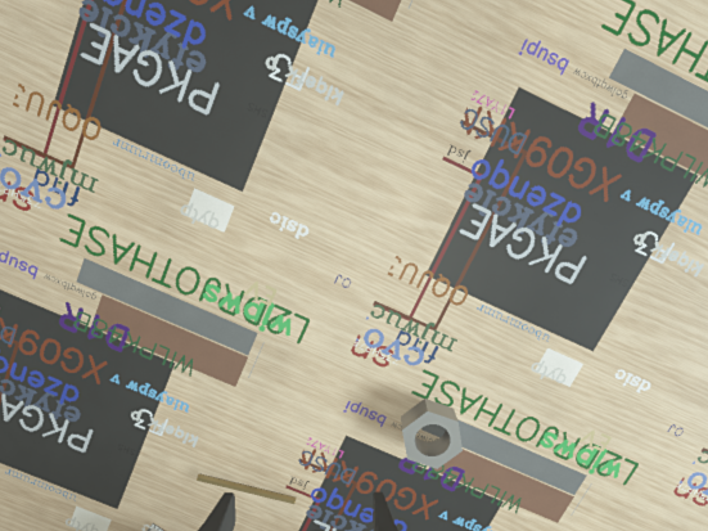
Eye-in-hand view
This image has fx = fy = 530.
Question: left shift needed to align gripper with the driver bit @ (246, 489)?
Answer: Yep.

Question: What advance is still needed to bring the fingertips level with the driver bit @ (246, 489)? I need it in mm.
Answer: 191 millimetres.

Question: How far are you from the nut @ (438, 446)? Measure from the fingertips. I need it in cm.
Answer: 21.1 centimetres.

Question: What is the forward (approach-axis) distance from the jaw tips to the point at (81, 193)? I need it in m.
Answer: 0.195 metres.

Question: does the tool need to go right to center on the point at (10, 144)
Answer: Nope.

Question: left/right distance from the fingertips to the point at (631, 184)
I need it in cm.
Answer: 16.0 centimetres to the right.

